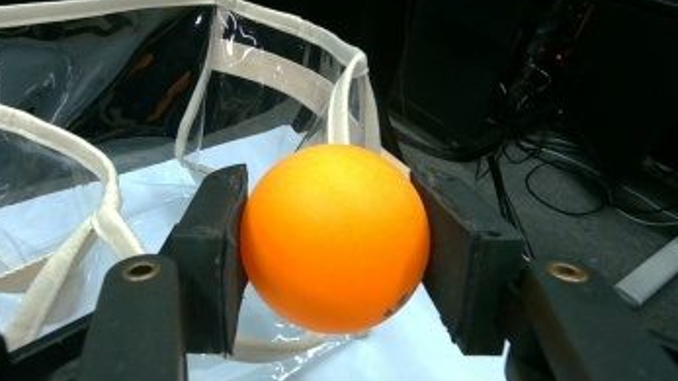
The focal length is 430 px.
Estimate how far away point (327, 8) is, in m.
1.11
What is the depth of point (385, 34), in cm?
135.5
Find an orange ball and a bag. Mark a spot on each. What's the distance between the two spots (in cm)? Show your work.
Orange ball: pixel (333, 221), depth ≈ 8.1 cm
Bag: pixel (69, 106), depth ≈ 29.2 cm
Offset across the image ≈ 17.2 cm
Depth offset = 29.2 - 8.1 = 21.1 cm
Total distance = √(offset across the image² + depth offset²) = √(17.2² + 21.1²) = 27.2 cm
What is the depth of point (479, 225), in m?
0.07
